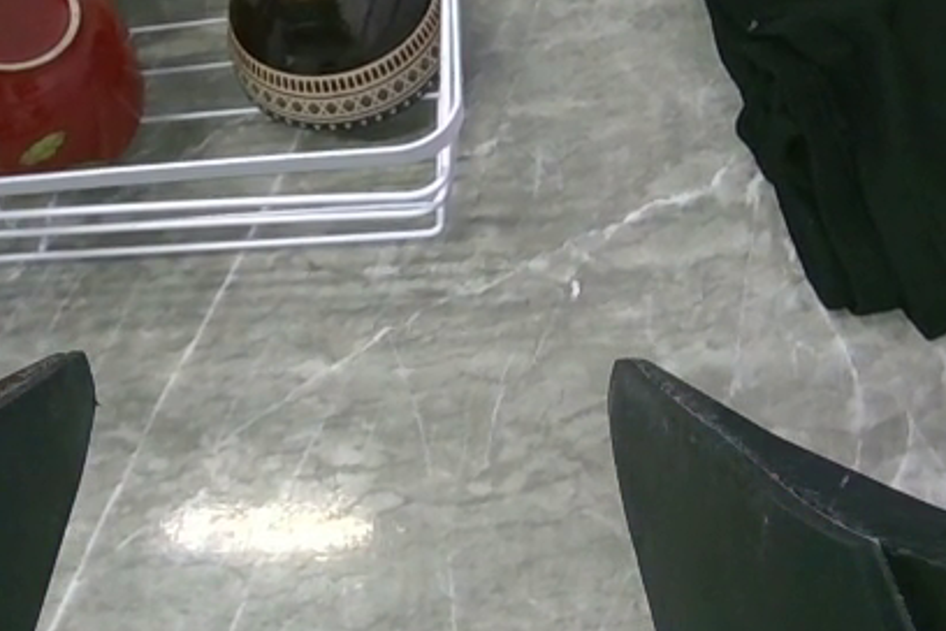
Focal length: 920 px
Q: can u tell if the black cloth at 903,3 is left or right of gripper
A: right
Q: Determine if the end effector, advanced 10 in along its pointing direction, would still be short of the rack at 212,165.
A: no
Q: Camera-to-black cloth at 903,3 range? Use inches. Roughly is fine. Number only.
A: 15
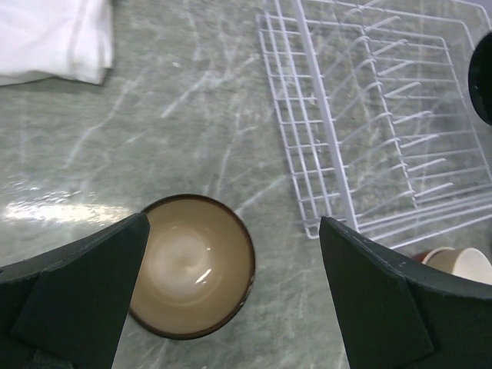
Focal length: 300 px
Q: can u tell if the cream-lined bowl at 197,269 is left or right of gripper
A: left
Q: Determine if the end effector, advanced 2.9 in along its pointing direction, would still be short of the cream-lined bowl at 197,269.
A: no
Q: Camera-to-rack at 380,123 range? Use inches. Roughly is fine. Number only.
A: 17
